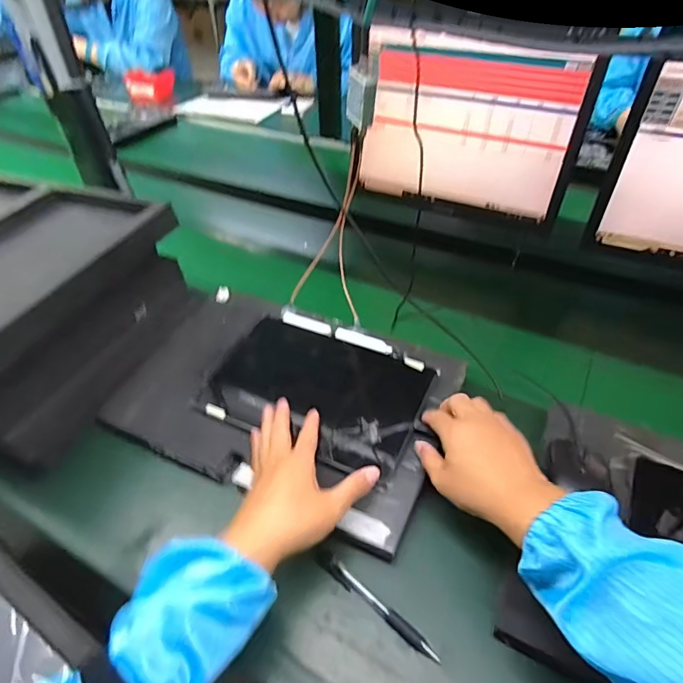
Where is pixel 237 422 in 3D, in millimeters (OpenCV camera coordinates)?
(-119, 93, 523)

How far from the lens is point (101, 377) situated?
55.9 centimetres

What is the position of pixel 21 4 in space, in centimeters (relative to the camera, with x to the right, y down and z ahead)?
(-35.0, -36.9, 50.1)

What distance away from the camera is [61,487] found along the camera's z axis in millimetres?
515

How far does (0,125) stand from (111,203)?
1326 millimetres

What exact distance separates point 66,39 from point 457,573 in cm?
72.8

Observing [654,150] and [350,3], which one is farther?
[654,150]

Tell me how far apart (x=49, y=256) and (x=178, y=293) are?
0.165 metres

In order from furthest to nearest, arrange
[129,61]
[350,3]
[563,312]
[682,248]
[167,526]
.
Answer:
[129,61] → [563,312] → [682,248] → [167,526] → [350,3]

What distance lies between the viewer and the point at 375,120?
763mm

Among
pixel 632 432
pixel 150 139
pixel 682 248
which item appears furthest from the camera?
pixel 150 139

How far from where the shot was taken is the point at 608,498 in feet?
1.172

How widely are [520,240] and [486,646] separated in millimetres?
606

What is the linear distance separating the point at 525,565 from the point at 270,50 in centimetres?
166.1

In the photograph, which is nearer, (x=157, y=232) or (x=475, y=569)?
(x=475, y=569)

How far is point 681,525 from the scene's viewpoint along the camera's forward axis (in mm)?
615

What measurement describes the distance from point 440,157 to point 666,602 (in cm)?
64.6

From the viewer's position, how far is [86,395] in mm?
542

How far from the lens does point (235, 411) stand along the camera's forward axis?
20.88 inches

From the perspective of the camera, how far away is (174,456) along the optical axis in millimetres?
512

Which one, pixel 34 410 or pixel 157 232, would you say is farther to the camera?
pixel 157 232

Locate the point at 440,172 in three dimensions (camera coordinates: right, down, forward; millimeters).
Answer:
(163, -279, 756)

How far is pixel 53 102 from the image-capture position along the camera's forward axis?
0.573 m
